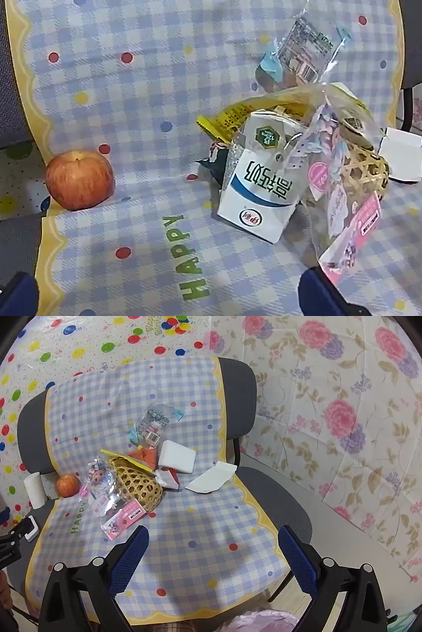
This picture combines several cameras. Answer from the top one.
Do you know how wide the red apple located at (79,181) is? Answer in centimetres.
8.1 centimetres, roughly.
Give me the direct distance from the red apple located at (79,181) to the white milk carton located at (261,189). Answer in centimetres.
roughly 19.9 centimetres
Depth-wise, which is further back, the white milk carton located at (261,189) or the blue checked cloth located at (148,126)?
The blue checked cloth, by depth.
